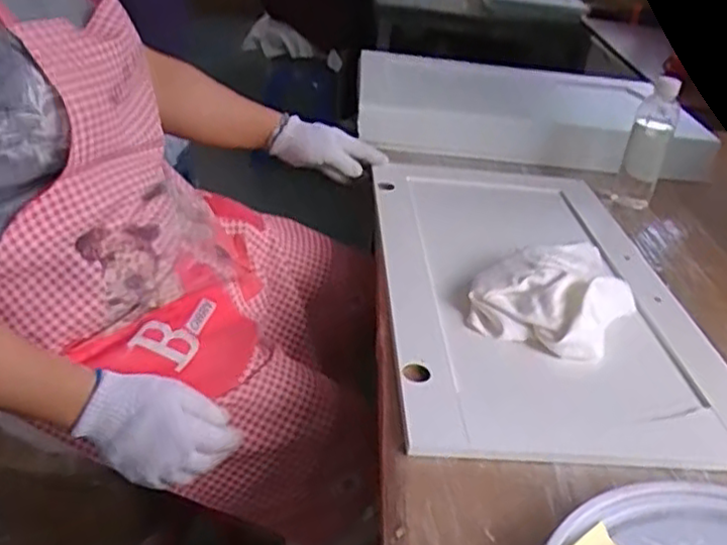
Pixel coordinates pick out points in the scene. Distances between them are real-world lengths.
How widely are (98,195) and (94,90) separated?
0.11 m

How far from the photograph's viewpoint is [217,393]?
0.73 metres

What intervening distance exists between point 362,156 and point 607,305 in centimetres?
43.7

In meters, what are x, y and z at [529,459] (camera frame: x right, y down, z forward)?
(0.135, 0.152, 0.565)

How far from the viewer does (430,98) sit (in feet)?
4.01

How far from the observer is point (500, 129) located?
51.26 inches

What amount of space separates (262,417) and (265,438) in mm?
25

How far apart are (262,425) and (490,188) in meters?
0.50

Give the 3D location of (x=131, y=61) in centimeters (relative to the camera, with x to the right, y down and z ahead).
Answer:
(-23.3, -21.3, 69.9)

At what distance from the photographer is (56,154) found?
62.8 centimetres

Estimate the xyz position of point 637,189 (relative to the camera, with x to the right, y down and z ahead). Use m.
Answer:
(0.404, -0.123, 1.024)

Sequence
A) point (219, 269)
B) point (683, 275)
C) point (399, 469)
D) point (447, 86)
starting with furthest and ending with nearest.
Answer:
point (447, 86) → point (683, 275) → point (219, 269) → point (399, 469)

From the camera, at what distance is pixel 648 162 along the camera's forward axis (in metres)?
1.00

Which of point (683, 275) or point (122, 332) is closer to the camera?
point (122, 332)

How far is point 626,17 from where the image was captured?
2459 millimetres

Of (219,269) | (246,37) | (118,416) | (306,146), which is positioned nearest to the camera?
(118,416)

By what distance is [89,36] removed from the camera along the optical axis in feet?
2.15

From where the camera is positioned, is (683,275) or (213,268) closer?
(213,268)

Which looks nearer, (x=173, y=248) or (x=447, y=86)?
(x=173, y=248)

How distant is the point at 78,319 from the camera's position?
674 mm

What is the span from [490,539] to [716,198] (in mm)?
1142

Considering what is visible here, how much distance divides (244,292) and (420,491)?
0.38m

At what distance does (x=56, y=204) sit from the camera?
0.65 m
